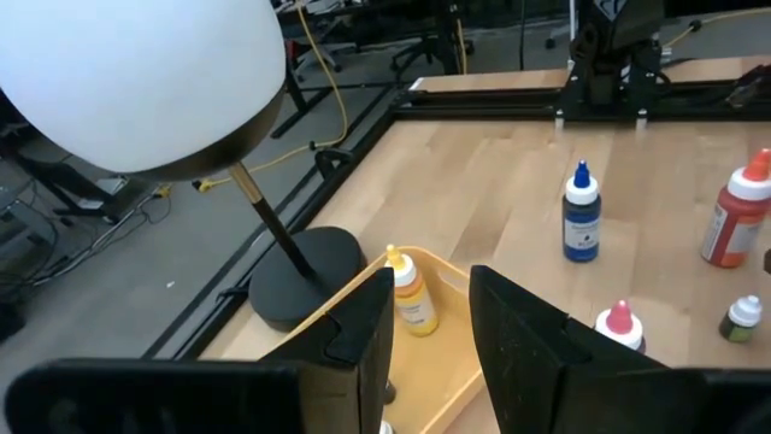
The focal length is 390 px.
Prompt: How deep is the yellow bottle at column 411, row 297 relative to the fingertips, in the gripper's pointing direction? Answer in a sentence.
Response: To be level with the yellow bottle at column 411, row 297, the gripper must still advance 0.216 metres.

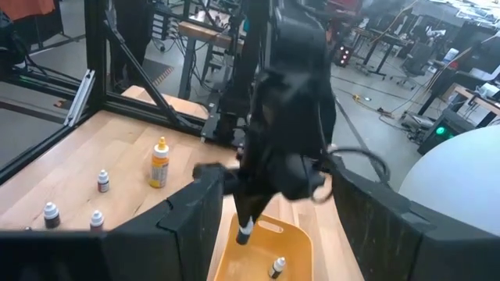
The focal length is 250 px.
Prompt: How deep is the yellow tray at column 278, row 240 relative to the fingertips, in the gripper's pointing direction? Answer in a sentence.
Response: To be level with the yellow tray at column 278, row 240, the gripper must still advance 0.280 metres.

